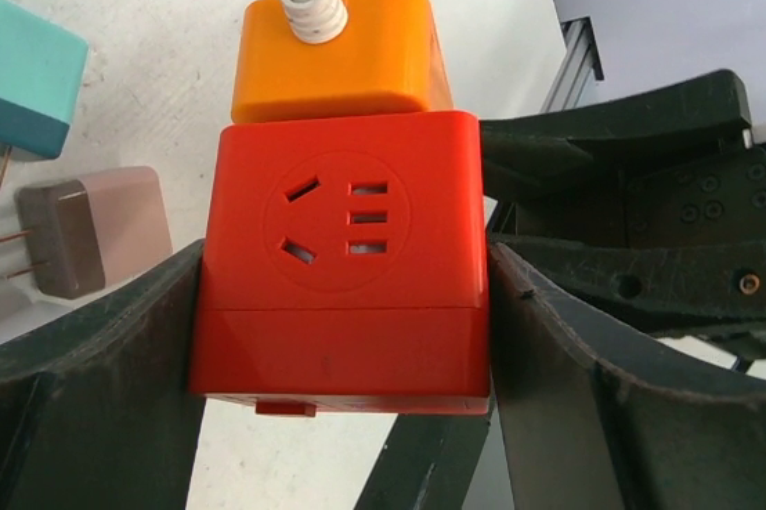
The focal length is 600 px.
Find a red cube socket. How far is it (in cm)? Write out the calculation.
Pixel: (344, 306)
Opposite edges: (203, 262), (484, 262)
Size in the image = 484 - 203 = 281 px
True size: about 5.6 cm
Depth = focal length * true size / size in the image = 600 * 5.6 / 281 = 12.0 cm
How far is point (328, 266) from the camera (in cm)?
11.7
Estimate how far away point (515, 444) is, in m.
0.110
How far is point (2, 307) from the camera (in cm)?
21.0
